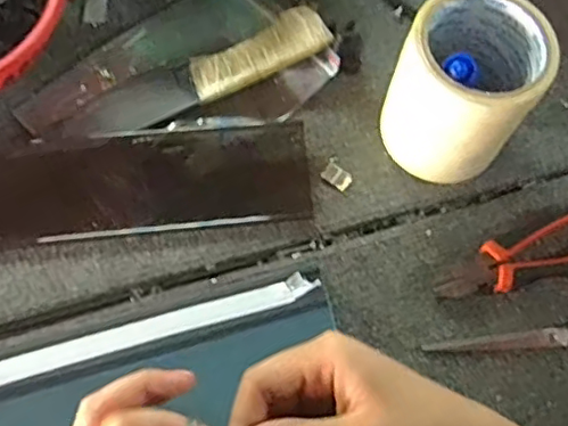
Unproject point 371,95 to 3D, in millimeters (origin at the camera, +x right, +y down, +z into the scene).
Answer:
(72, -97, 529)

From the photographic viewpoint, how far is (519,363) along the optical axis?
1.502ft

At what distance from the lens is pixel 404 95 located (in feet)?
1.55

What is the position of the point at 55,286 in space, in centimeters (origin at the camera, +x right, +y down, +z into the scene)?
(-15.4, 4.8, 46.4)

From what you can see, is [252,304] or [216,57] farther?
[216,57]

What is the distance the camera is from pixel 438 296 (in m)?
0.46

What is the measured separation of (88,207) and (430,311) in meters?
0.25

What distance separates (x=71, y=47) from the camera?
1.762 ft

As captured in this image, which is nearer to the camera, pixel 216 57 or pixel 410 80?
pixel 410 80

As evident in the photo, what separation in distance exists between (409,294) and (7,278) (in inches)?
10.93

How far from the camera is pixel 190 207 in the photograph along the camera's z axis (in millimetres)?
482

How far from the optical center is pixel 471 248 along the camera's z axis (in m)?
0.48

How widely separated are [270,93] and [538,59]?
203mm

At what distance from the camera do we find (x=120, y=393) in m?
0.33

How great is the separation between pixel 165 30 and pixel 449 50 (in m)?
0.23

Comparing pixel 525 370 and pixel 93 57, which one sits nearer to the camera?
pixel 525 370

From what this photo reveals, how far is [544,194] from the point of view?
0.50m

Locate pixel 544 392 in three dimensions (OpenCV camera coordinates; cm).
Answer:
(17.9, 12.2, 45.4)

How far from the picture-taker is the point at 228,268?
0.48 meters

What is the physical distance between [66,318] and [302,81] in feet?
0.80

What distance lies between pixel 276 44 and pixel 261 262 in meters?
0.17
